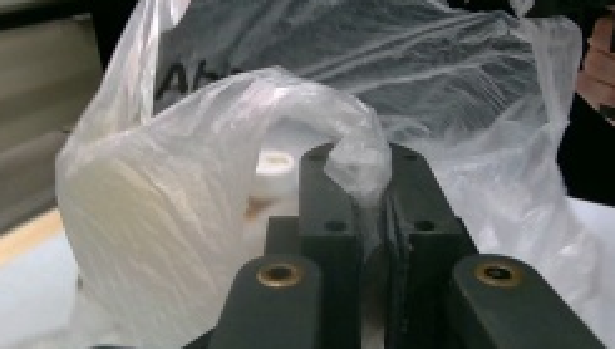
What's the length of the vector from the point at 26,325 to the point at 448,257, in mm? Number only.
436
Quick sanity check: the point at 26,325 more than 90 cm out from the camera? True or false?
false
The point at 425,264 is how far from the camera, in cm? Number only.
8.0
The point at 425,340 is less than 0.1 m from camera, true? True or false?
true
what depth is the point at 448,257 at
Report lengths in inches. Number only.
3.1
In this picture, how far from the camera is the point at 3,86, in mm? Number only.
1655
